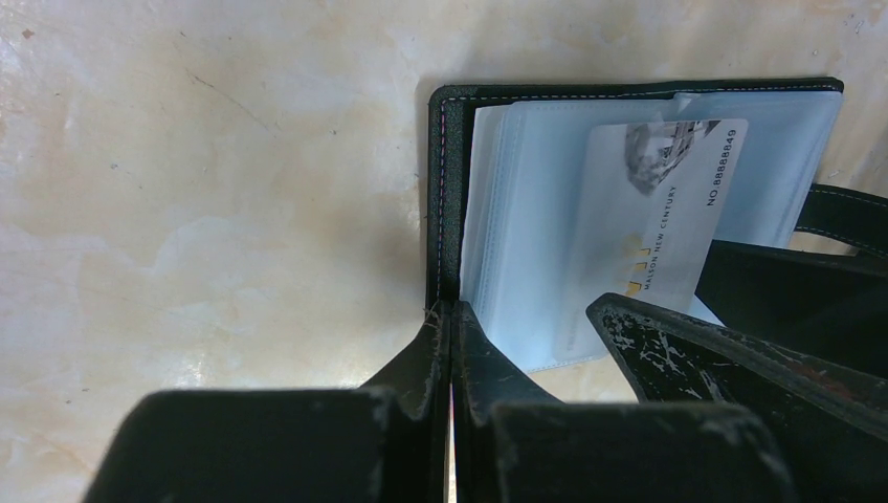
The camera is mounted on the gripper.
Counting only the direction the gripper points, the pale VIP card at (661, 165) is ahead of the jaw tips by 2.7 cm.
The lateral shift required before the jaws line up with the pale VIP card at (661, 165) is 6.4 cm to the right.
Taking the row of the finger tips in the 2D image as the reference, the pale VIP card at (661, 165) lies above it.
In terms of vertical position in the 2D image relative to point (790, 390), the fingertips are further up.
